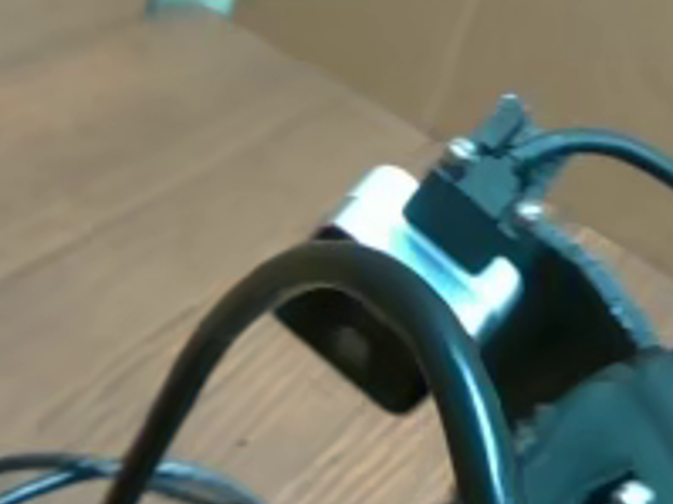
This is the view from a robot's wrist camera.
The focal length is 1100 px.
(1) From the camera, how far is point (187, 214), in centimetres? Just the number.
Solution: 76.2
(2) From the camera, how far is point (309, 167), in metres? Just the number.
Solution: 0.851
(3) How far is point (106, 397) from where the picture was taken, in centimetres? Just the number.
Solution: 61.3
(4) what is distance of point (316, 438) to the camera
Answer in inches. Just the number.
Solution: 24.8
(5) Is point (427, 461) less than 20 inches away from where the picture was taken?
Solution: no
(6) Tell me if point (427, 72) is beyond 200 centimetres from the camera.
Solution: no
